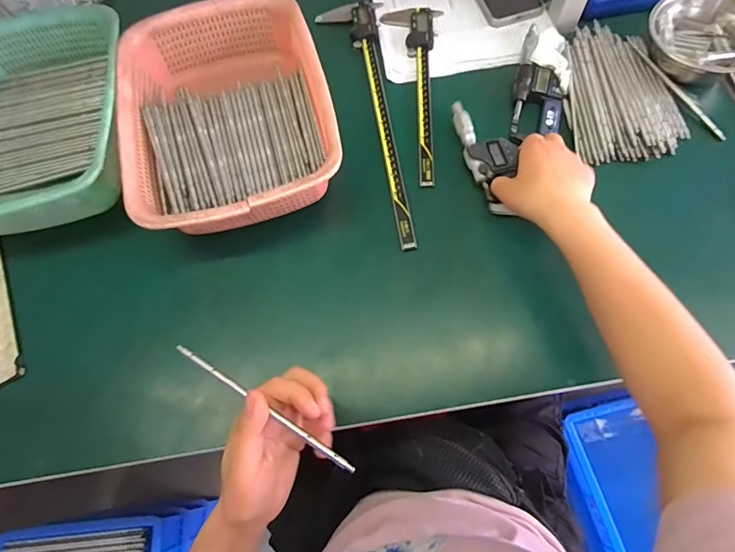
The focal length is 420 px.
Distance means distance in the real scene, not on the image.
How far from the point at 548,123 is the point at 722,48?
209mm

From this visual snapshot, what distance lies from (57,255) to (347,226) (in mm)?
321

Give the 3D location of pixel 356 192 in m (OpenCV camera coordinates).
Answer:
(-0.013, -0.097, 0.492)

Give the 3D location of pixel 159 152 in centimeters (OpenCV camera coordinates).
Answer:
(-22.2, -13.2, 45.1)

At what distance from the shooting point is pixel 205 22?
1.686ft

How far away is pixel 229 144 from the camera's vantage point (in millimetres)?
451

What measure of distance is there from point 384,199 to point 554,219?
183mm

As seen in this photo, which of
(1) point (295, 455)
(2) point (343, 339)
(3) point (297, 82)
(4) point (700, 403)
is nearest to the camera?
(4) point (700, 403)

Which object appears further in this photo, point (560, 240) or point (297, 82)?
point (297, 82)

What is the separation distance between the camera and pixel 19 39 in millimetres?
518

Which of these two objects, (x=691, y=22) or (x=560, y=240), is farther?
(x=691, y=22)

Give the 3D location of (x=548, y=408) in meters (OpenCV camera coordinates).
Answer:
(0.230, 0.169, 0.538)

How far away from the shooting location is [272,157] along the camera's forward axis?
0.449 meters

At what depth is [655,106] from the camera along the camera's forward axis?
48.2cm

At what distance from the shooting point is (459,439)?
0.505 meters

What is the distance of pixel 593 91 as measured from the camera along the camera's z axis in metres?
0.485

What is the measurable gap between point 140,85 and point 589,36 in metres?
0.539

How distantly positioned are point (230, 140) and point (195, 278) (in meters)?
0.154

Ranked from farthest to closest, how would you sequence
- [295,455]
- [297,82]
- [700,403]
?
[297,82]
[295,455]
[700,403]

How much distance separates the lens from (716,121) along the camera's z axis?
1.606ft

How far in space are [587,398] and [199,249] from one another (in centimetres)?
84.9

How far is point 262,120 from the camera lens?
470 mm
